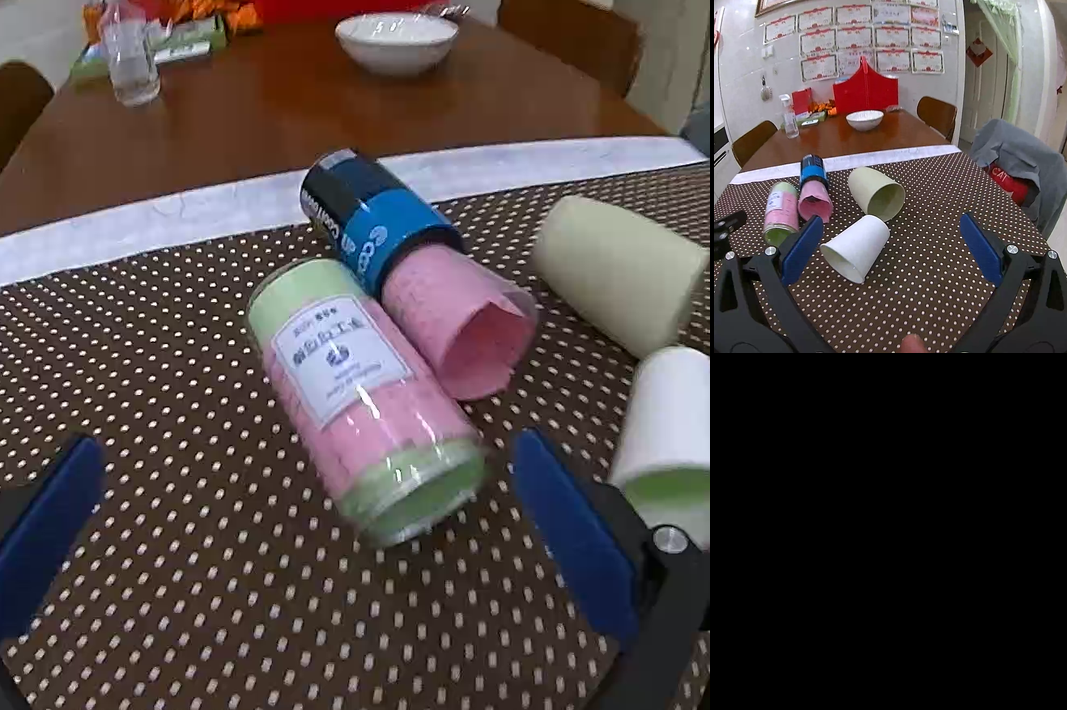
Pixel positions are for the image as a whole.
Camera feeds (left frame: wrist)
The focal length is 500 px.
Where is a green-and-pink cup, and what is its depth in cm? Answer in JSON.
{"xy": [367, 408], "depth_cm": 19.0}
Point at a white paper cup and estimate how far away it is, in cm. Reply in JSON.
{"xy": [675, 440], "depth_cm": 15.9}
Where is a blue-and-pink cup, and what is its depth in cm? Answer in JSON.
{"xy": [408, 270], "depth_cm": 26.6}
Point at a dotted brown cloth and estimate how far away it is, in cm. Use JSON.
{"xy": [173, 594], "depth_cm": 19.5}
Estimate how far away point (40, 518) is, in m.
0.079
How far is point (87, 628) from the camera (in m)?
0.180
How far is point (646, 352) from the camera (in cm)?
23.0
